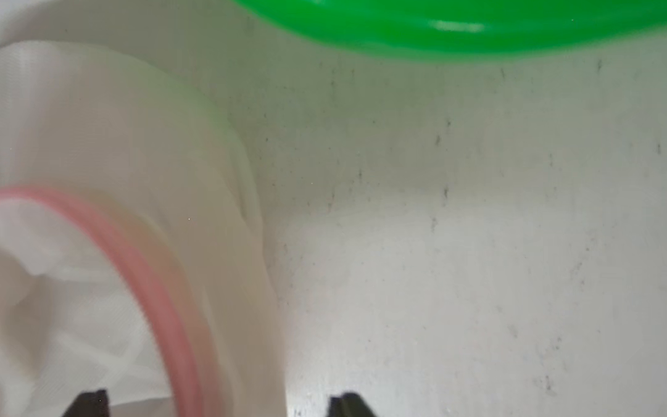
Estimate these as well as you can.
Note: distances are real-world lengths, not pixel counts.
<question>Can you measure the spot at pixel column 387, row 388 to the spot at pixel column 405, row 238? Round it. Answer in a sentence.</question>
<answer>A string stretched from the spot at pixel column 387, row 388 to the spot at pixel column 405, row 238 would measure 5 cm.</answer>
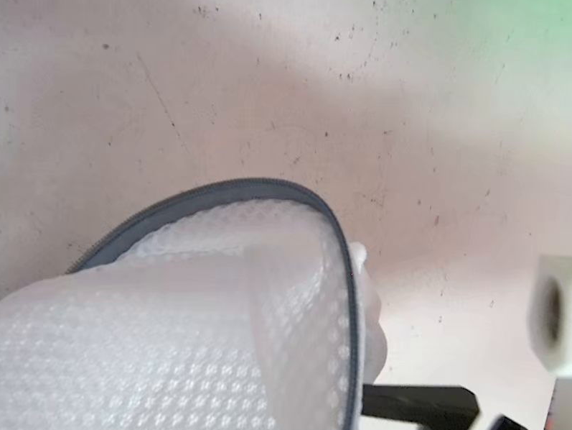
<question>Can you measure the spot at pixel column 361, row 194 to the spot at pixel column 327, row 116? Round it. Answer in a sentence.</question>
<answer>A string stretched from the spot at pixel column 361, row 194 to the spot at pixel column 327, row 116 would measure 5 cm.</answer>
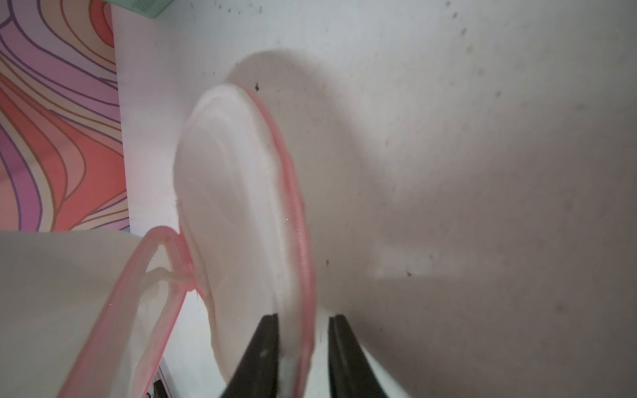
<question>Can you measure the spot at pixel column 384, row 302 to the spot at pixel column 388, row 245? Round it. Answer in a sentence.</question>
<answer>A string stretched from the spot at pixel column 384, row 302 to the spot at pixel column 388, row 245 would measure 2 cm.</answer>
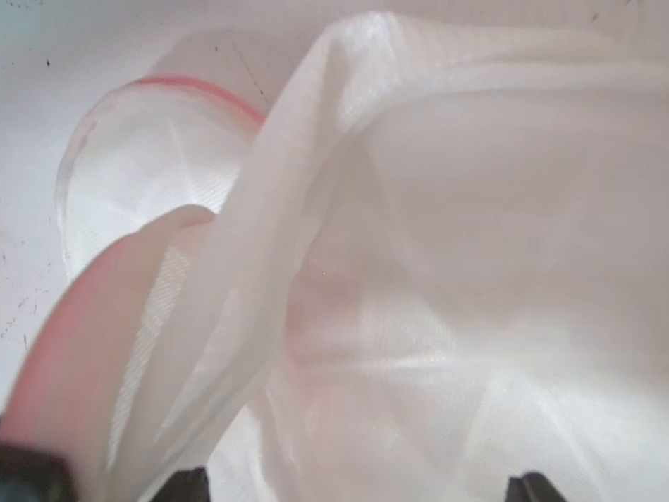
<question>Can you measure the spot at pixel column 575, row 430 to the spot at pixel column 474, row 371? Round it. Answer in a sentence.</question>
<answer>A string stretched from the spot at pixel column 575, row 430 to the spot at pixel column 474, row 371 would measure 3 cm.</answer>
